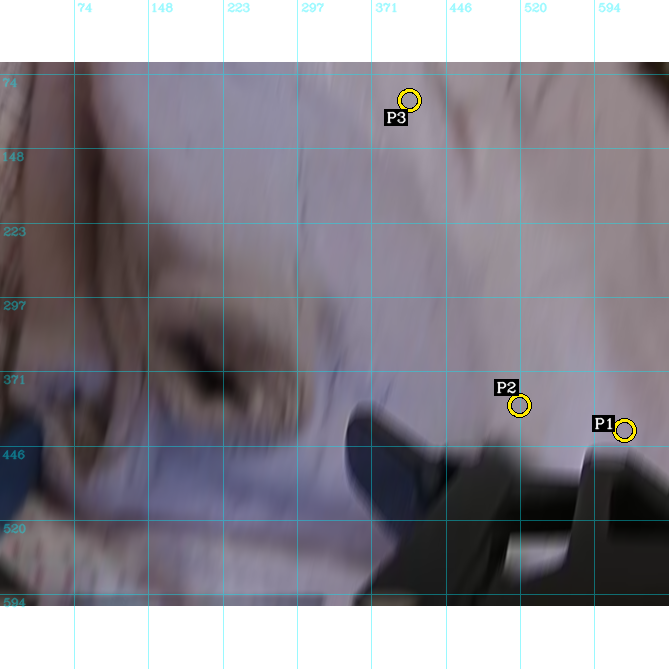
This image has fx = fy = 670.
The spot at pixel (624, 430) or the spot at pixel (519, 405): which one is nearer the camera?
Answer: the spot at pixel (519, 405)
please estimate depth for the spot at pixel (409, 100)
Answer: approximately 589 millimeters
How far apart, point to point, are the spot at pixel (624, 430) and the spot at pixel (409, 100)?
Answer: approximately 590 millimeters
